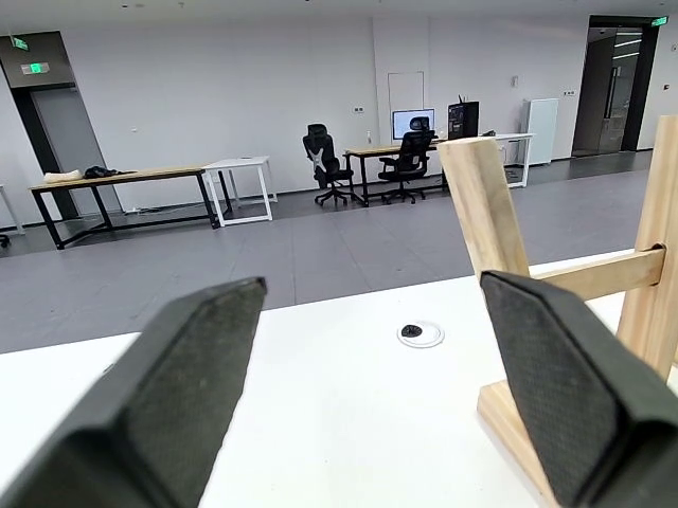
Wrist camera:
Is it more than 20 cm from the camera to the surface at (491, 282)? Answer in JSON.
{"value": false}
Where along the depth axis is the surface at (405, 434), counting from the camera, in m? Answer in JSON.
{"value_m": 0.292}
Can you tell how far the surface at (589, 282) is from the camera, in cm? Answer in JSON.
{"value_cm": 21.0}
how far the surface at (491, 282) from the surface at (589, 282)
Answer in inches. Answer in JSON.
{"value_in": 6.5}
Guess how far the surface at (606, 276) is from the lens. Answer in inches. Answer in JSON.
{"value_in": 8.4}
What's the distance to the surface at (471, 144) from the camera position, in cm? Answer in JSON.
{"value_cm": 18.0}
